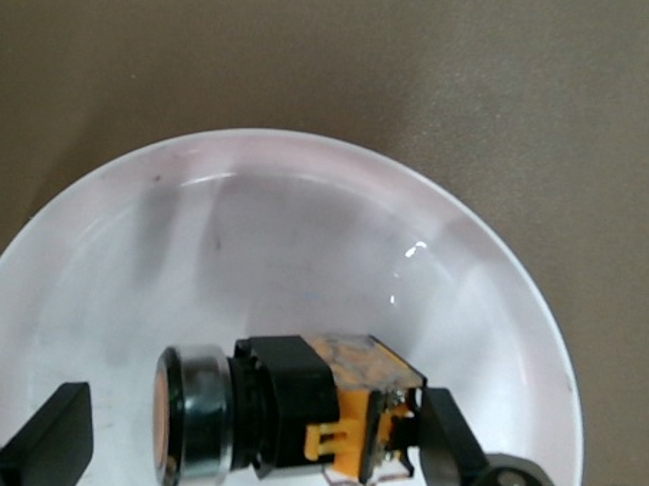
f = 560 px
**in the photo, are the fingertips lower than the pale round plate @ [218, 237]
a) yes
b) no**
a

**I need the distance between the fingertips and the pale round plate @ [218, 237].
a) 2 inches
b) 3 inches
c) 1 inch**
a

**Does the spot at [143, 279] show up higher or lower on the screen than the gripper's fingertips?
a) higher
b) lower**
a

